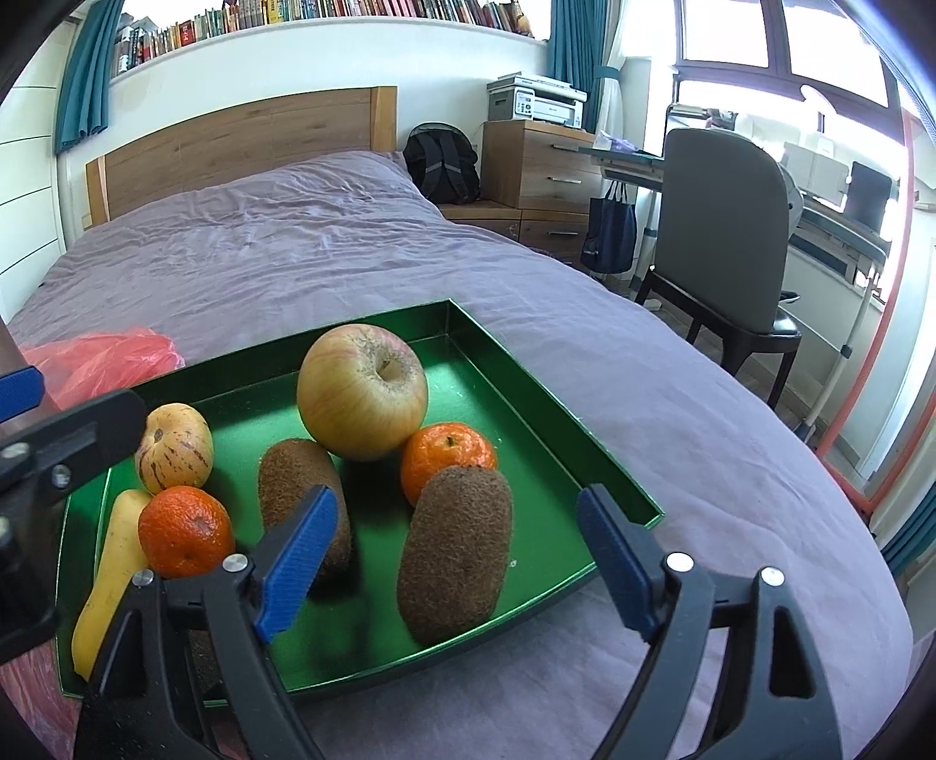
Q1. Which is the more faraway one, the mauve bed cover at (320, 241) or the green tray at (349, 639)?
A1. The mauve bed cover.

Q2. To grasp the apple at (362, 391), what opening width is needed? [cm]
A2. 6.5 centimeters.

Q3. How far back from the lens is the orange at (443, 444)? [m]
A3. 0.155 meters.

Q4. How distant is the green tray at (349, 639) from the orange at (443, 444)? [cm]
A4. 9.3 centimeters.

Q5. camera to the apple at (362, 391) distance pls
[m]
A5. 0.153 meters.

